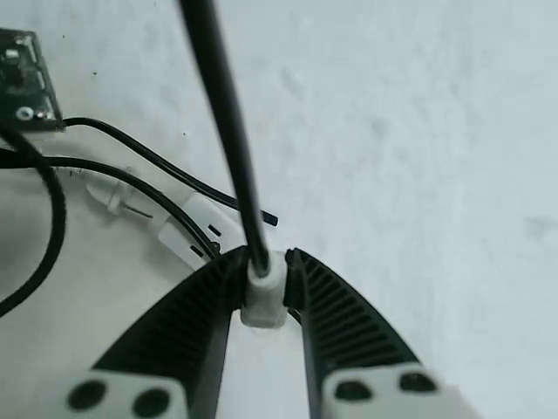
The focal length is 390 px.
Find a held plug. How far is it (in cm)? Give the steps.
Location: (261, 298)
Edges: (247, 288), (285, 288)
Span in pixels = 285 − 247 = 38 px
Physical span ≈ 1.2 cm
Distance = focal length × physical span ÷ span in pixels = 390 × 1.2 ÷ 38 = 12.3 cm
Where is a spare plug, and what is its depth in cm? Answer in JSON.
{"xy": [187, 231], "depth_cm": 17.5}
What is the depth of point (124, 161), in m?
0.20
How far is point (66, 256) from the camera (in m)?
0.19
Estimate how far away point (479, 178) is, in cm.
19.9
